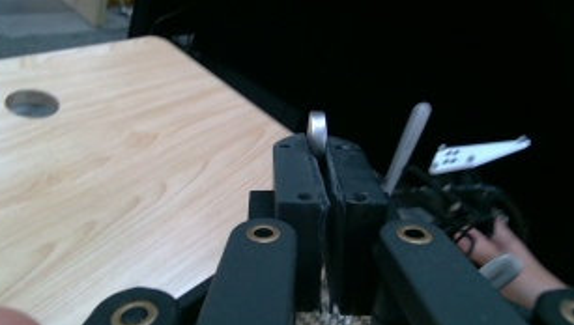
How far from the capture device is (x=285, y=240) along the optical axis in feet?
0.231

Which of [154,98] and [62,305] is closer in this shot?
[62,305]

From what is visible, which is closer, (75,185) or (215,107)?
(75,185)

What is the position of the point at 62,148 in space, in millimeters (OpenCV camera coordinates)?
(-217, -14, 386)

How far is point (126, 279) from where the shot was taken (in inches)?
12.40

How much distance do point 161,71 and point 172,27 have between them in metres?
1.096

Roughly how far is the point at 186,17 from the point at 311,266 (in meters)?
1.598

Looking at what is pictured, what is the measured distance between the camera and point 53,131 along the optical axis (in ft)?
1.302

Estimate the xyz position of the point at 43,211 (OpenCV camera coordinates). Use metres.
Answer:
(-0.200, 0.041, 0.329)

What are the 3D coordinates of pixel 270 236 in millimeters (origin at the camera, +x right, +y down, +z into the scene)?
(-3, 13, 74)

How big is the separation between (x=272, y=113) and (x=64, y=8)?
4.068 ft

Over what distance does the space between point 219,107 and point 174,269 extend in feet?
0.850

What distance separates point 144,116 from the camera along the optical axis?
1.527ft

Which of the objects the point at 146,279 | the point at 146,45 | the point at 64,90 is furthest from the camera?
the point at 146,45

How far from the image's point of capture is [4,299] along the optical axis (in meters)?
0.271

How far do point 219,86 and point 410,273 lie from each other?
0.539 m

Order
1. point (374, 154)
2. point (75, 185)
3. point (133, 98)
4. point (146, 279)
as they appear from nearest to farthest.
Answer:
1. point (146, 279)
2. point (75, 185)
3. point (133, 98)
4. point (374, 154)

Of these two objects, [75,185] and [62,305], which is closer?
[62,305]

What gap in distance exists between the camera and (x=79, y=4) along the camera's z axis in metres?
1.872

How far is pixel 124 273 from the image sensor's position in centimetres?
31.8

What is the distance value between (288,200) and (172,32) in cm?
162.4

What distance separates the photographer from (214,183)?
42.8 centimetres

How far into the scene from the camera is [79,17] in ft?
6.159
